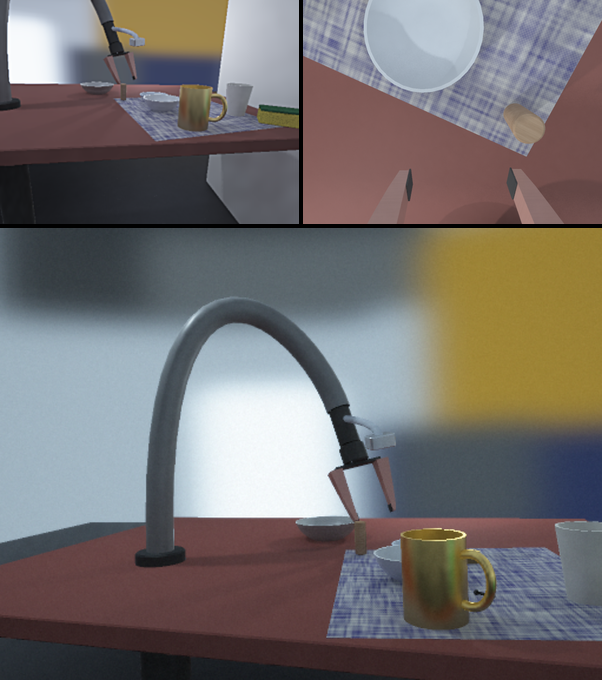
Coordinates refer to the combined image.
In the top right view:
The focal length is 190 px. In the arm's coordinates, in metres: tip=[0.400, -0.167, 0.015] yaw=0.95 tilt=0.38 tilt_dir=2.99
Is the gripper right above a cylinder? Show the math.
Cylinder: pixel (524, 123)
Where the gripper would land: (466, 146)
Offset right in the image ≈ 0.042 m
Offset up in the image ≈ 0.040 m
Image right, in the arm's axes = (cos(yaw), sin(yaw)) = (cos(0.95), sin(0.95)) = (0.582, 0.813)
Image up, in the arm's axes = (-sin(yaw), cos(yaw)) = (-0.813, 0.582)
Move = offset right × image right + offset up × image up = 0.042 × (0.582, 0.813) + 0.040 × (-0.813, 0.582) = (-0.008, 0.057) m
New position = tip + move = (0.400, -0.167) + (-0.008, 0.057) = (0.392, -0.110) m
Length of the move = √((-0.008)² + 0.057²) = 0.058 m
Lined up (within 0.02 m)? 0.058 ≥ 0.02, so no
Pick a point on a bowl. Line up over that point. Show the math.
Bowl: pixel (423, 40)
Where the gripper would land: (466, 146)
Offset right in the image ≈ -0.042 m
Offset up in the image ≈ 0.105 m
Image right, in the arm's axes = (cos(yaw), sin(yaw)) = (cos(0.95), sin(0.95)) = (0.582, 0.813)
Image up, in the arm's axes = (-sin(yaw), cos(yaw)) = (-0.813, 0.582)
Move = offset right × image right + offset up × image up = -0.042 × (0.582, 0.813) + 0.105 × (-0.813, 0.582) = (-0.110, 0.027) m
New position = tip + move = (0.400, -0.167) + (-0.110, 0.027) = (0.290, -0.140) m
Length of the move = √((-0.110)² + 0.027²) = 0.113 m
Already lined up (within 0.02 m)? 0.113 ≥ 0.02, so no
